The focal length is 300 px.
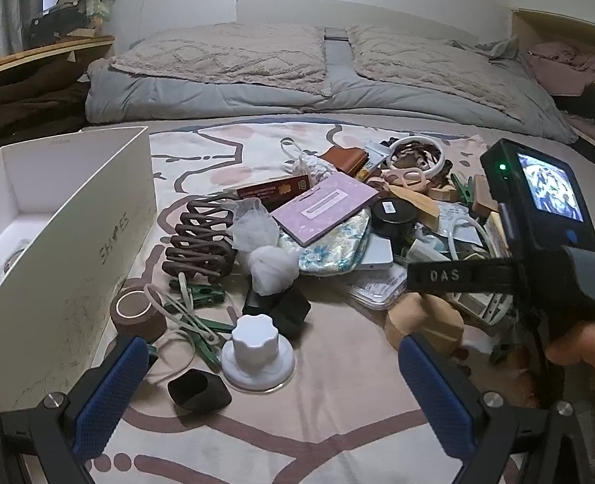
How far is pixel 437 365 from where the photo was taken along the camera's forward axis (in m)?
0.086

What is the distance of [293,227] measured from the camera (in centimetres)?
28.2

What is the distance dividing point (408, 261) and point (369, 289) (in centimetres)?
4.6

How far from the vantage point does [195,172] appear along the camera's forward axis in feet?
1.473

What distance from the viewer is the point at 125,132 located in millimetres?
291

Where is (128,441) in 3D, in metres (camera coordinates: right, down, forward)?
(-0.103, 0.125, 0.134)

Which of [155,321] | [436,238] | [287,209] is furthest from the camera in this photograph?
[287,209]

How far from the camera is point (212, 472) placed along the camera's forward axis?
12.9 cm

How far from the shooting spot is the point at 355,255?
241 millimetres

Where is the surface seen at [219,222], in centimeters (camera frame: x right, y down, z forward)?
(-7.1, -1.8, 26.4)

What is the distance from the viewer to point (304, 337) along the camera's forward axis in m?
0.216

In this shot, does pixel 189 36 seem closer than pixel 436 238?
No

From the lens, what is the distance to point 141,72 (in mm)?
698

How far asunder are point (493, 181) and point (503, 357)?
0.139 m

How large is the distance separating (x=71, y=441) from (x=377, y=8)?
1485mm

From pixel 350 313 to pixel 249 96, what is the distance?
2.461 feet

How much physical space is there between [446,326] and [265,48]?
0.949 m

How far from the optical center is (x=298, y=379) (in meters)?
0.187

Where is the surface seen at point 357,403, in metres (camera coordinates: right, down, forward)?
(0.041, 0.104, 0.171)

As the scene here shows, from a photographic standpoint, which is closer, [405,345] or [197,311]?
[405,345]

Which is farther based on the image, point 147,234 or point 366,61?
point 366,61

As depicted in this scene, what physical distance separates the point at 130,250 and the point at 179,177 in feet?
0.660

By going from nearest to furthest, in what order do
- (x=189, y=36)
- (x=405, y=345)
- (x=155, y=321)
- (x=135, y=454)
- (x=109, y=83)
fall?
(x=405, y=345) < (x=135, y=454) < (x=155, y=321) < (x=109, y=83) < (x=189, y=36)
